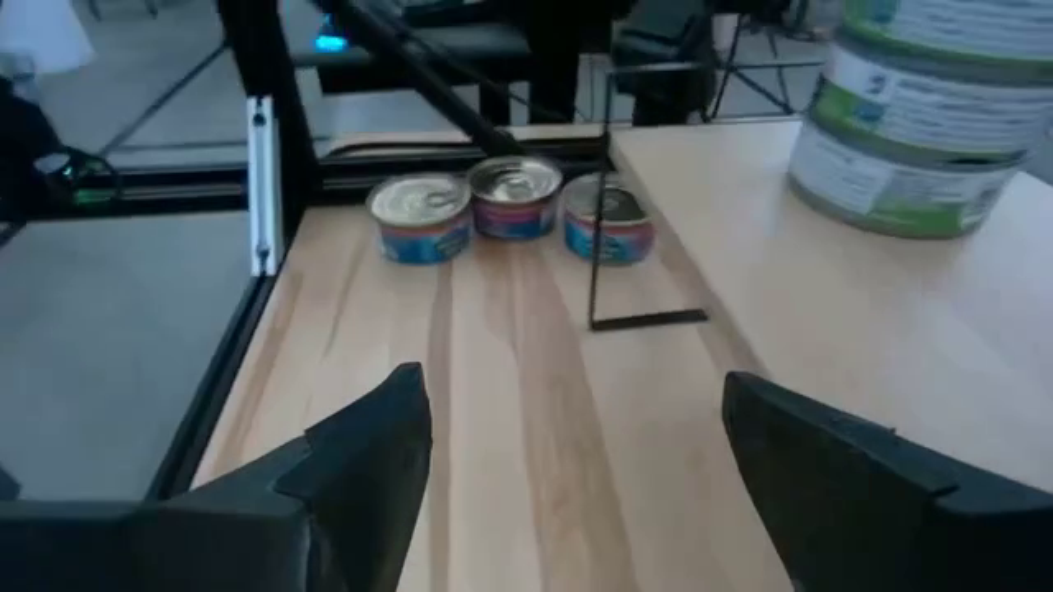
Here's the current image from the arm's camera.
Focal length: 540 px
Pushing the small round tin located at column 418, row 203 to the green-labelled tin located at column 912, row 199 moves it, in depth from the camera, closer
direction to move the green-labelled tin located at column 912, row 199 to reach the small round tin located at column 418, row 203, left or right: left
